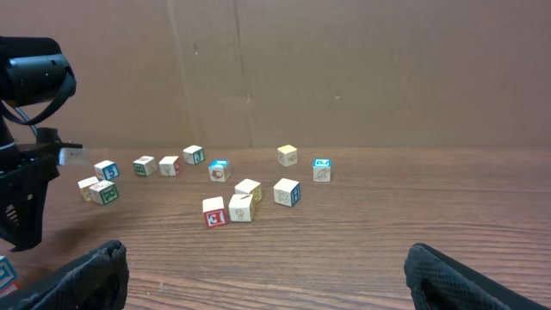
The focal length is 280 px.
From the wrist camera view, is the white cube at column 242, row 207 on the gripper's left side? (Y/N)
Y
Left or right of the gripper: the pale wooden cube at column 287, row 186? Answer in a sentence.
In this image, the pale wooden cube at column 287, row 186 sits on the gripper's right.
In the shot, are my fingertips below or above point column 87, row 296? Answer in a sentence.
The fingertips appear above point column 87, row 296 in the shot.
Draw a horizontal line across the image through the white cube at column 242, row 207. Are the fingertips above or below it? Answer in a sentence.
In the image, the fingertips are below the white cube at column 242, row 207.
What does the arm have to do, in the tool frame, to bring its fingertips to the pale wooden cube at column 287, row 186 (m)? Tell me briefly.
Go 0.021 m right, 0.154 m down and 0.302 m forward.
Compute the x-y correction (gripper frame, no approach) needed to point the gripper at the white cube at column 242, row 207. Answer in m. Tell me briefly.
Go 0.045 m left and 0.161 m down.
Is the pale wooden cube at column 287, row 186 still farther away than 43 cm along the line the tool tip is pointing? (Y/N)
N
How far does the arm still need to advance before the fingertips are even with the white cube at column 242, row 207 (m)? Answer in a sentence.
Along the gripper's pointing direction, the white cube at column 242, row 207 lies ahead of the fingertips by 0.256 m.
